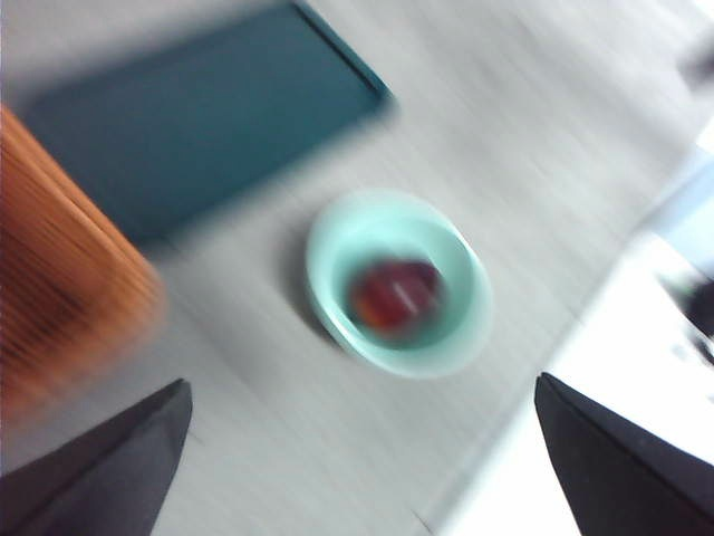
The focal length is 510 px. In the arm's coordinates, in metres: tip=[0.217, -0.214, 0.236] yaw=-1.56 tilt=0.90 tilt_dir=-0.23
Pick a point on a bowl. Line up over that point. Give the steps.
Bowl: pixel (456, 334)
Spot straight below the gripper: (264, 485)
Error right in the picture ≈ 0.116 m
Error up in the picture ≈ 0.094 m
Picture right, in the arm's axes = (cos(yaw), sin(yaw)) = (cos(-1.56), sin(-1.56)) = (0.011, -1.000)
Picture up, in the arm's axes = (-sin(yaw), cos(yaw)) = (1.000, 0.011)
Move = error right × picture right + error up × picture up = 0.116 × (0.011, -1.000) + 0.094 × (1.000, 0.011) = (0.095, -0.115) m
Goal = tip + move = (0.217, -0.214) + (0.095, -0.115) = (0.312, -0.329) m
Length of the move = √(0.095² + (-0.115)²) = 0.149 m
Lined up already (within 0.02 m)? 0.149 ≥ 0.02, so no
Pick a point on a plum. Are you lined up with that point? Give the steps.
Plum: pixel (393, 297)
Spot straight below the gripper: (264, 485)
Error right in the picture ≈ 0.066 m
Error up in the picture ≈ 0.109 m
Picture right, in the arm's axes = (cos(yaw), sin(yaw)) = (cos(-1.56), sin(-1.56)) = (0.011, -1.000)
Picture up, in the arm's axes = (-sin(yaw), cos(yaw)) = (1.000, 0.011)
Move = error right × picture right + error up × picture up = 0.066 × (0.011, -1.000) + 0.109 × (1.000, 0.011) = (0.110, -0.065) m
Goal = tip + move = (0.217, -0.214) + (0.110, -0.065) = (0.327, -0.279) m
Length of the move = √(0.110² + (-0.065)²) = 0.128 m
Lined up (within 0.02 m)? 0.128 ≥ 0.02, so no
